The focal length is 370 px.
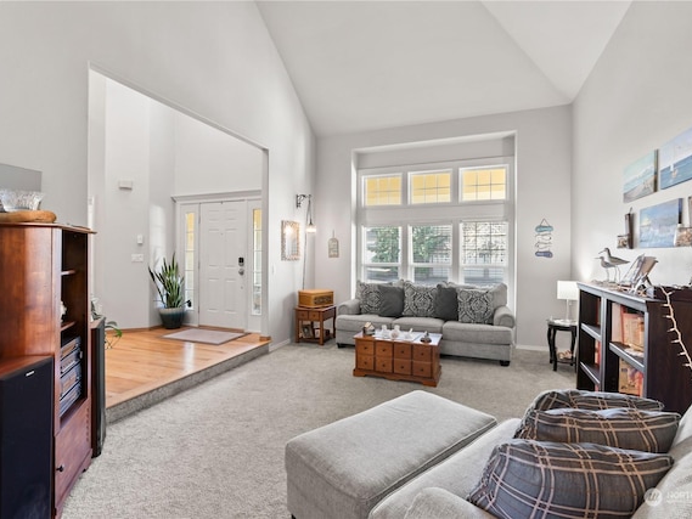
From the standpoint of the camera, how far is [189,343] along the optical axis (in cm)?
489

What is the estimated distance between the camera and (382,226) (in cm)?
618

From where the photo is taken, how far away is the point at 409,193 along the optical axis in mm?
6041

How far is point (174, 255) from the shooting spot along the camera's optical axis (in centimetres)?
609

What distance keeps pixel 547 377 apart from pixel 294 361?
289cm

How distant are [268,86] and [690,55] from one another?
433 cm

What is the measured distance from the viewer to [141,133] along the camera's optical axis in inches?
222

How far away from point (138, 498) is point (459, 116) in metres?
5.56

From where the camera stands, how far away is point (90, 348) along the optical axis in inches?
90.6

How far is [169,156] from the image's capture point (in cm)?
607

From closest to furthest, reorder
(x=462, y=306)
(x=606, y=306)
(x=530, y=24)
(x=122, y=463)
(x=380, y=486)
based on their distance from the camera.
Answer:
(x=380, y=486) → (x=122, y=463) → (x=606, y=306) → (x=530, y=24) → (x=462, y=306)

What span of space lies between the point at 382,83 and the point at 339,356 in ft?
12.7

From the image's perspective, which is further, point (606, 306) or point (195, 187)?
point (195, 187)

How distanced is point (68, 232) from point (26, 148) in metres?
0.65

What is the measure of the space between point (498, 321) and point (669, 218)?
2394 mm

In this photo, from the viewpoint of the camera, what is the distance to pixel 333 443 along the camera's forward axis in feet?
5.44

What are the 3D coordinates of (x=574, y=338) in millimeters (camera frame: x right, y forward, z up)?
(2667, 4277, -922)

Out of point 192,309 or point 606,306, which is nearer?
point 606,306

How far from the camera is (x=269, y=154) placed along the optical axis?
16.2 feet

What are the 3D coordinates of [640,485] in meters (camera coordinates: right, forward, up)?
(0.67, 0.83, -0.51)

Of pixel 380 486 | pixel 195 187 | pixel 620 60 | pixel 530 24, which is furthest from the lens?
pixel 195 187

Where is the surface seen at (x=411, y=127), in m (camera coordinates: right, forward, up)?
(1.03, 5.72, 2.07)
